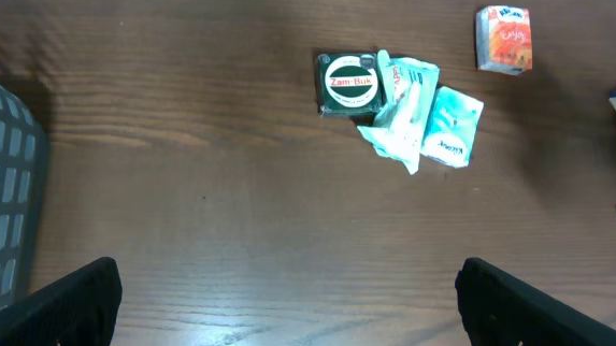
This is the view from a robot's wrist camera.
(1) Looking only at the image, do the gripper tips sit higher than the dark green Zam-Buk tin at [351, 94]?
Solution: no
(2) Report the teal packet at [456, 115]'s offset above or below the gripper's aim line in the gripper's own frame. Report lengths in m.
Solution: 0.049 meters down
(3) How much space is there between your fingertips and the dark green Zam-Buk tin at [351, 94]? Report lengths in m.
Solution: 0.291 meters
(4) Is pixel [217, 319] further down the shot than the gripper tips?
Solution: yes
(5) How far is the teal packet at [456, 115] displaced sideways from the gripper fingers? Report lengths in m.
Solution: 0.178 meters right
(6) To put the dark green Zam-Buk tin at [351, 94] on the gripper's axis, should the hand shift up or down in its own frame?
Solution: down
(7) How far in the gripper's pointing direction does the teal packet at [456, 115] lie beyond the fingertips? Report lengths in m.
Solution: 0.274 meters
